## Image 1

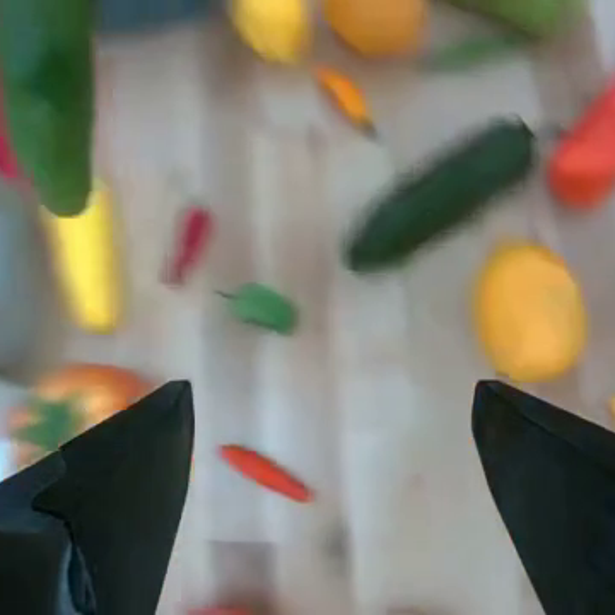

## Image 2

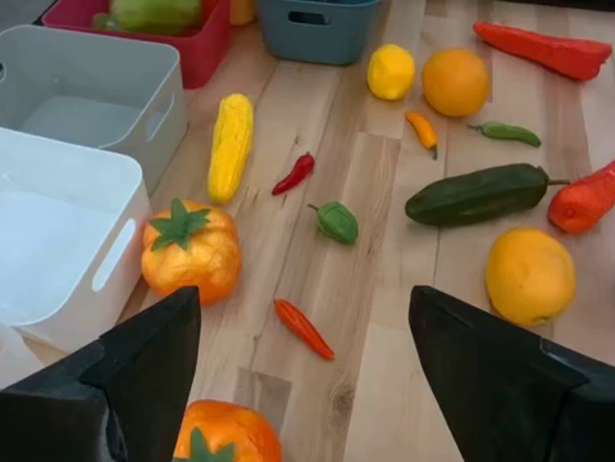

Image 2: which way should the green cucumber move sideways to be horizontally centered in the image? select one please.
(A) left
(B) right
(A)
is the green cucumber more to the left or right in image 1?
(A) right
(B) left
(A)
